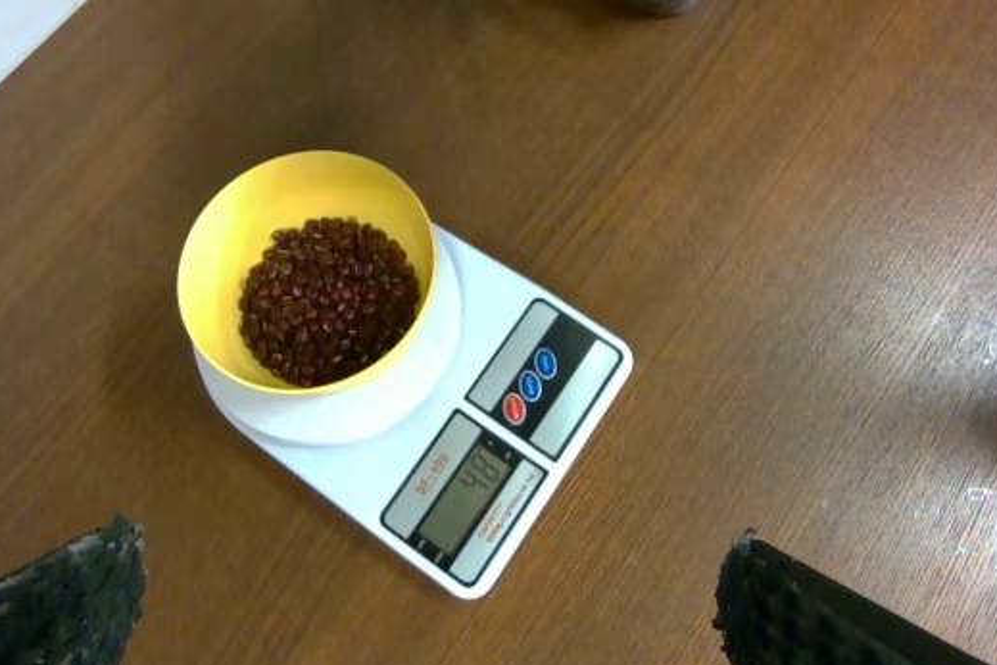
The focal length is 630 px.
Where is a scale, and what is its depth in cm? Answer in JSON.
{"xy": [479, 452], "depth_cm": 31.2}
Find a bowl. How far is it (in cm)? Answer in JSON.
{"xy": [317, 289], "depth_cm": 31.3}
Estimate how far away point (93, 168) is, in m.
0.418
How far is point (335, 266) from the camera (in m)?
0.318
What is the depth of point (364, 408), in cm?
30.4
